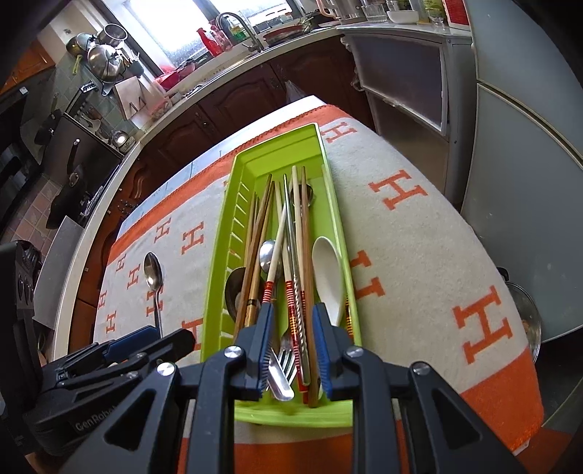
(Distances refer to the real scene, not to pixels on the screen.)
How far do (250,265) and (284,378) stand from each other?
0.10 m

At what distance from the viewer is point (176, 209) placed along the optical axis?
382 millimetres

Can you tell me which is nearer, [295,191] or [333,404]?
[333,404]

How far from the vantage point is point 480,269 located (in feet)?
0.43

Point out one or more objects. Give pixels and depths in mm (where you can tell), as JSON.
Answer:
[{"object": "fork", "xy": [284, 364], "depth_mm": 156}, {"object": "white spoon", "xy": [328, 265], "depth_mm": 174}, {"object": "tray", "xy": [276, 140], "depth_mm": 265}, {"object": "metal pot", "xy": [528, 321]}, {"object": "metal spoon", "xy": [153, 269], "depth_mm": 291}]

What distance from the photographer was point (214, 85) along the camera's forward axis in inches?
28.69

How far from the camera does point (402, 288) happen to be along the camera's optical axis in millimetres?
157

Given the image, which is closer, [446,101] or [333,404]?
[333,404]

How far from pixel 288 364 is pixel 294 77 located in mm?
1071

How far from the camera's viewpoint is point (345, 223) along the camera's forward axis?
0.21 metres

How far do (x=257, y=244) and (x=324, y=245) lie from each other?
0.244 feet

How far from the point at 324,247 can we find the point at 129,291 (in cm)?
37.2

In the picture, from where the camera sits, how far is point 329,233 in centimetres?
20.9

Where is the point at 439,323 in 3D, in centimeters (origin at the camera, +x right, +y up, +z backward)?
(10.8, -5.3, -13.1)

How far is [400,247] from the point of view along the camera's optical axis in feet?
0.57

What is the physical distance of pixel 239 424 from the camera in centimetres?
14.9

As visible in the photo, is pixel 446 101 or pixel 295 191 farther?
pixel 446 101

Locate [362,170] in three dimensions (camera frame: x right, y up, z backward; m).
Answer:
(0.081, 0.092, -0.235)
